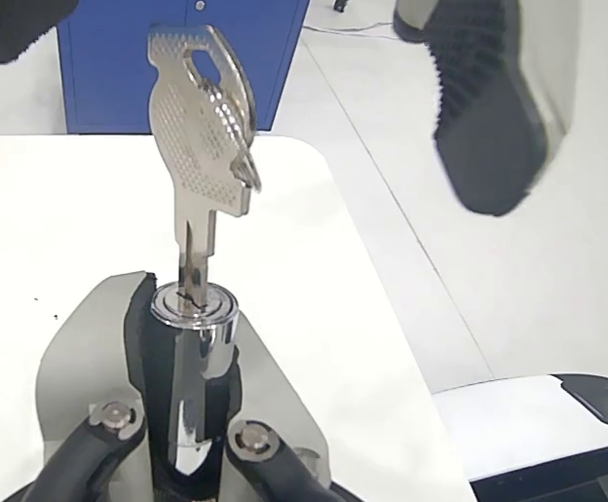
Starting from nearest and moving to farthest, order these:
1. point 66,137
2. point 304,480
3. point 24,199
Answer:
point 304,480 → point 24,199 → point 66,137

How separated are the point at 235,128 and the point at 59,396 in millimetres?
60

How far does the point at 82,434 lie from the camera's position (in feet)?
0.237

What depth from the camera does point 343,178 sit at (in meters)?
1.615

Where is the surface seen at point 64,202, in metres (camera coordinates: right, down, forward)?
(-0.244, -0.055, 0.453)

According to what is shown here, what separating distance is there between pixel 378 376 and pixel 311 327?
7.3 cm

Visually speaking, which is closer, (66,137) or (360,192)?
(66,137)

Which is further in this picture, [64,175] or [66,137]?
[66,137]

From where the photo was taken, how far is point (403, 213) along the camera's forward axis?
1588 millimetres

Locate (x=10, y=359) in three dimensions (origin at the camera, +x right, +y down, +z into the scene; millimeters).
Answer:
(-233, 84, 327)

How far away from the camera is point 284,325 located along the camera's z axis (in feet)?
1.431

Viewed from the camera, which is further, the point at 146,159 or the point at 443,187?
the point at 443,187

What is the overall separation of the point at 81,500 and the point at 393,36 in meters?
2.555

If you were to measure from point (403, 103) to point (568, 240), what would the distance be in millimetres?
769

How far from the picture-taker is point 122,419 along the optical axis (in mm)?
77

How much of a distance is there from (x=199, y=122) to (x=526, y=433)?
0.798m

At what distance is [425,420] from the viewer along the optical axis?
41.5 cm

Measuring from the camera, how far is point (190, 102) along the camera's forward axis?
0.296 ft

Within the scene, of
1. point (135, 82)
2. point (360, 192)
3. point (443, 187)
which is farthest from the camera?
point (443, 187)

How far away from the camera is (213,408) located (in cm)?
9.5

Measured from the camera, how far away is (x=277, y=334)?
42.7 centimetres

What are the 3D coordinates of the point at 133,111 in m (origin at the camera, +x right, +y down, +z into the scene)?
(-0.475, -0.398, 1.300)

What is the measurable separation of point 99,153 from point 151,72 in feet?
2.695
